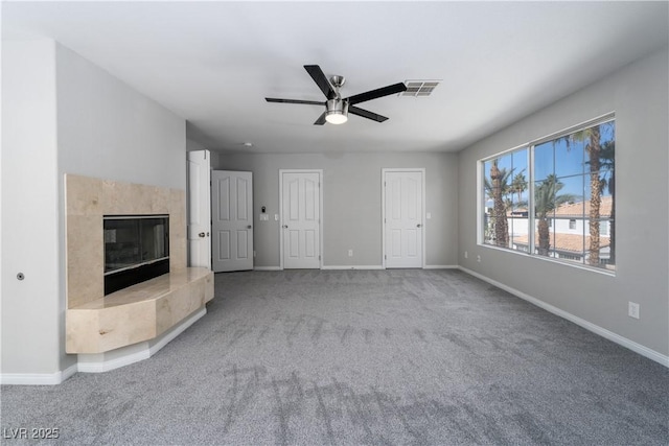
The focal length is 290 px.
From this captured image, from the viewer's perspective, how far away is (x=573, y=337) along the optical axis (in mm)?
2627

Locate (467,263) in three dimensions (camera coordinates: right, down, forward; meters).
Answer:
(2.55, 0.78, 5.53)

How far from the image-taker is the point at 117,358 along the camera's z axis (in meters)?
2.21

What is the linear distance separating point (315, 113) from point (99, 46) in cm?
204

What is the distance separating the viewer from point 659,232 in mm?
2199

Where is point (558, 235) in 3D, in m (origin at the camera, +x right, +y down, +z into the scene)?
(2.61, 0.15, 3.37)

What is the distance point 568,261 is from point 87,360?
15.0 feet

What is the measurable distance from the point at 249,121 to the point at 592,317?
4.38 m

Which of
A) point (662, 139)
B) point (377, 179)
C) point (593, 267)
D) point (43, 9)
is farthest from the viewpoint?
point (377, 179)

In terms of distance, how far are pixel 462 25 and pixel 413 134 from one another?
2.64 meters

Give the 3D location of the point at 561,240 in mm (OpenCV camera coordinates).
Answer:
(2607, 204, 3316)

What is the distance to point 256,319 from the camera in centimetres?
318

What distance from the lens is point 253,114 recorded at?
3551 millimetres

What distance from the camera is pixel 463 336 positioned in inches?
106

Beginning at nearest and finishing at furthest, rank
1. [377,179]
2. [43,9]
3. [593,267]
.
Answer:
1. [43,9]
2. [593,267]
3. [377,179]

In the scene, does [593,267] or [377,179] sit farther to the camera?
[377,179]

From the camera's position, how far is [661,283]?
2.19 meters

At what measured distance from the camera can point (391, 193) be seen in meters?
5.93

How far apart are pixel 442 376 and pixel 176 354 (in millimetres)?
2104

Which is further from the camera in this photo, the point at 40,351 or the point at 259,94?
the point at 259,94

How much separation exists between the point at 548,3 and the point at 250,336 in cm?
329

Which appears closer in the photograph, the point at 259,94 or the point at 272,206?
the point at 259,94

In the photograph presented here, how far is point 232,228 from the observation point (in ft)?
18.8
